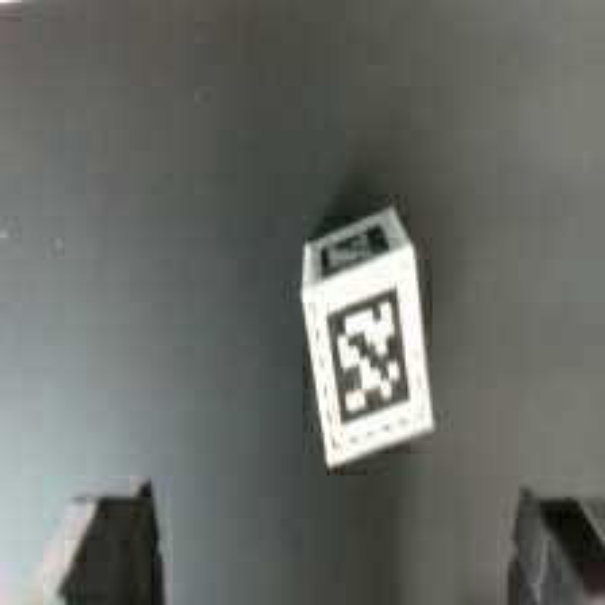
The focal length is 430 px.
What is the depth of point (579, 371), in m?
0.149
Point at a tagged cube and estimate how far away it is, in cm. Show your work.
Pixel: (360, 279)
Endpoints: (309, 345), (423, 328)
Size in the image = sqrt((423 - 309)^2 + (345 - 328)^2) = 115 px
True size: about 3.1 cm
Depth = focal length * true size / size in the image = 430 * 3.1 / 115 = 11.6 cm
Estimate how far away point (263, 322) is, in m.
0.148
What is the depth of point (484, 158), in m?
0.138
